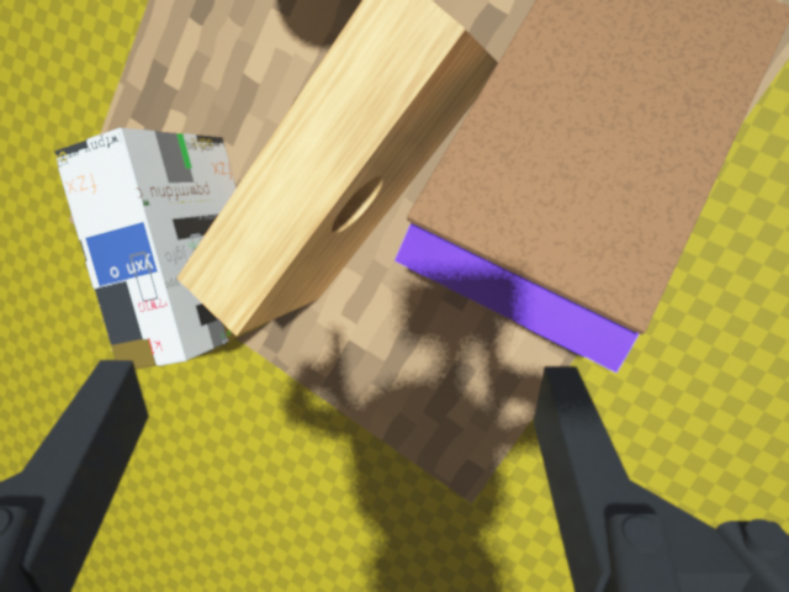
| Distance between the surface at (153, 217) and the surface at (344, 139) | 10 centimetres |
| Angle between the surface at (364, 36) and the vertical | 90° |
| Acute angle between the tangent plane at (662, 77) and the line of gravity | 58° |
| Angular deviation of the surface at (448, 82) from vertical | 0° |
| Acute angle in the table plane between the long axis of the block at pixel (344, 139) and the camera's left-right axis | 50° |
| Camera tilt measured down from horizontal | 69° |
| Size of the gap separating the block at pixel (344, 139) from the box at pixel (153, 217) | 1 centimetre |
